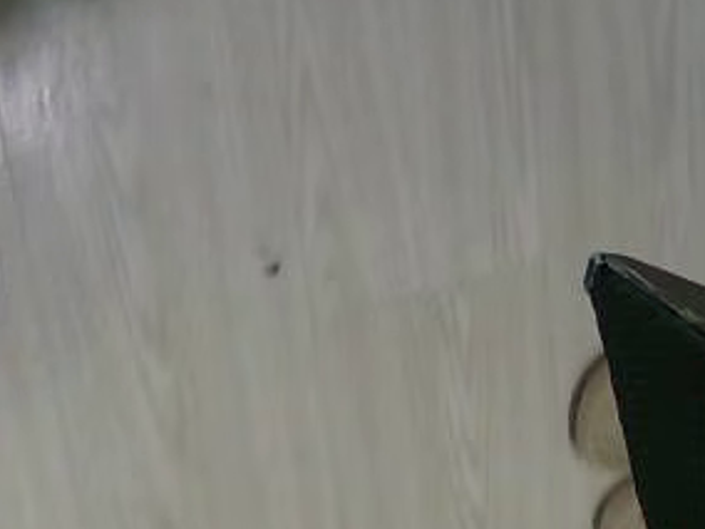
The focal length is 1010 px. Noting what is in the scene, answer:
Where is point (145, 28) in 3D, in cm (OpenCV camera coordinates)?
(-13.4, -15.3, 63.2)

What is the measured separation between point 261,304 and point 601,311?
25.13 inches

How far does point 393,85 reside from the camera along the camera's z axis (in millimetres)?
712

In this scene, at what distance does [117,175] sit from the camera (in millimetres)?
668

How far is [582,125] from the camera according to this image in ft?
2.555

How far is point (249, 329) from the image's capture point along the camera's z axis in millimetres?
746

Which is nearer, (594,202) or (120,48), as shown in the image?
(120,48)

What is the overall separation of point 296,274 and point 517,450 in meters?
0.254

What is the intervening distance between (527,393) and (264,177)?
0.972 feet

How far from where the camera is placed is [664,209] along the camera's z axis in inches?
32.16

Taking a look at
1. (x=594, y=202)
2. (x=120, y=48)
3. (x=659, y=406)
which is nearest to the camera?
(x=659, y=406)

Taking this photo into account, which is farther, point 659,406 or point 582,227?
point 582,227

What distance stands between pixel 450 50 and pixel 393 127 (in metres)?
0.068

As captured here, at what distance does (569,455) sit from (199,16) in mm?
485

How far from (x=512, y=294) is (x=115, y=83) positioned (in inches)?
14.16

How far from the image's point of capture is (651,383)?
0.102 m

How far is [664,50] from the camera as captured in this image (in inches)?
30.87

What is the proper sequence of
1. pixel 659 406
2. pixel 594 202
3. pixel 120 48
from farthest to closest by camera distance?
1. pixel 594 202
2. pixel 120 48
3. pixel 659 406

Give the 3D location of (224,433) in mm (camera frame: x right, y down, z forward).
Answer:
(-97, 125, 761)

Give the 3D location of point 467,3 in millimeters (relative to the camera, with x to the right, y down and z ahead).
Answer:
(82, -186, 713)

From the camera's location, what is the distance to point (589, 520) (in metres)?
0.906

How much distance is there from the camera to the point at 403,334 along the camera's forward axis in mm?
798
